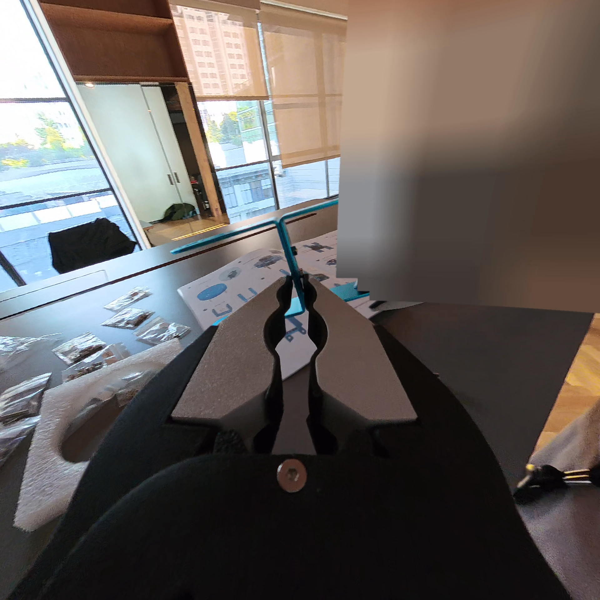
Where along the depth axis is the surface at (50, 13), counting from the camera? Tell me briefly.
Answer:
Roughly 1889 mm from the viewpoint.
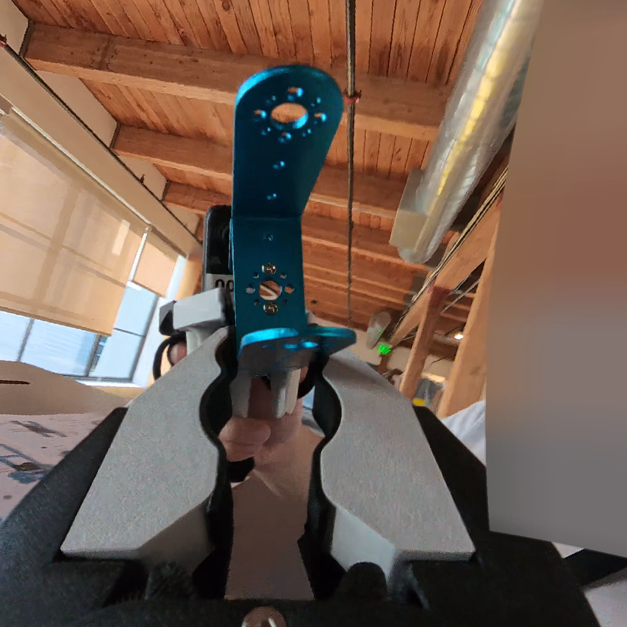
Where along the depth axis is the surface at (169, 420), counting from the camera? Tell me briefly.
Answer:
Roughly 84 mm from the viewpoint.
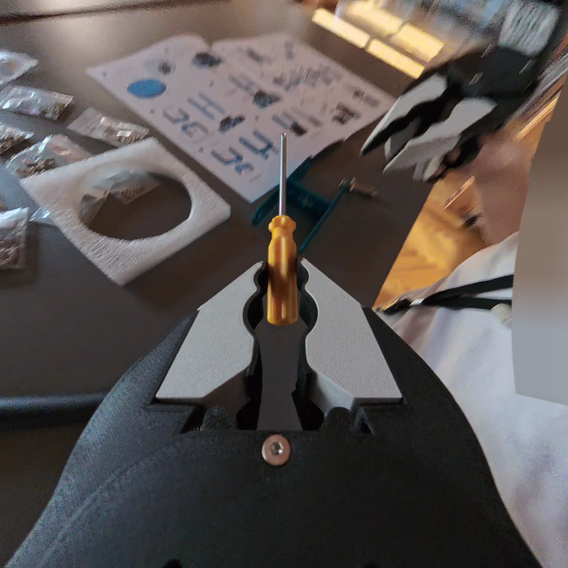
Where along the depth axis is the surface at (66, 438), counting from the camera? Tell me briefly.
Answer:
Roughly 137 mm from the viewpoint.
